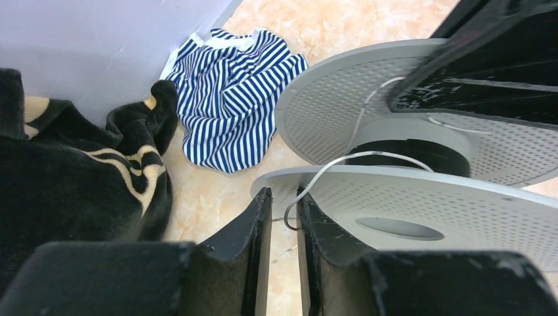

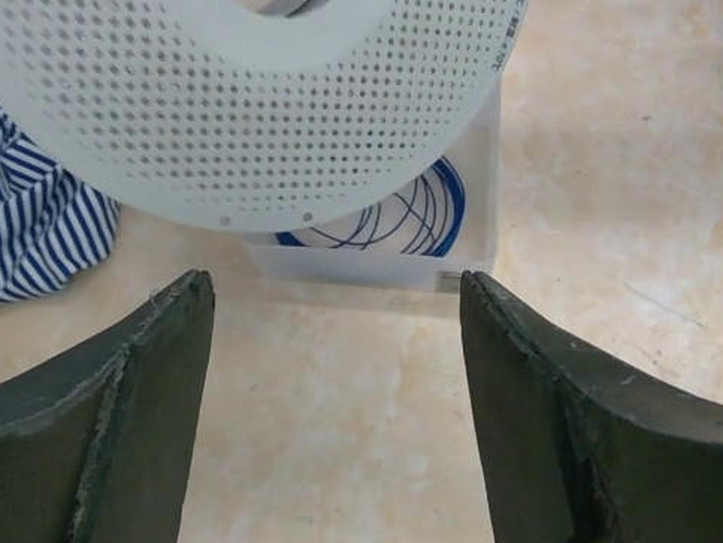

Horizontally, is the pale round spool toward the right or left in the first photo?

right

